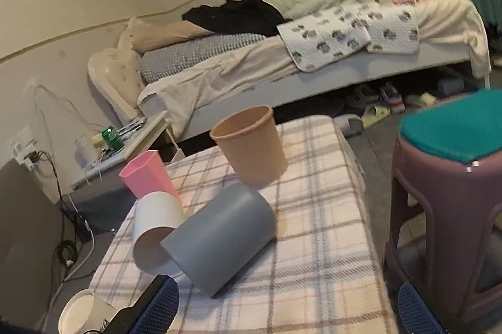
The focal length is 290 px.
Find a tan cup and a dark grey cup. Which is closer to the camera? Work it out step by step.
Tan cup: at (247, 136), depth ≈ 34.5 cm
Dark grey cup: at (228, 231), depth ≈ 25.1 cm
Compare the depths: 25.1 < 34.5
Closer: dark grey cup
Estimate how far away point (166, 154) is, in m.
1.398
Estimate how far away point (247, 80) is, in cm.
135.7
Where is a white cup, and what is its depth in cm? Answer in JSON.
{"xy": [80, 317], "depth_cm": 18.4}
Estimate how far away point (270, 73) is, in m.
1.334
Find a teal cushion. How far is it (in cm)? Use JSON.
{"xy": [470, 128], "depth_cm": 40.7}
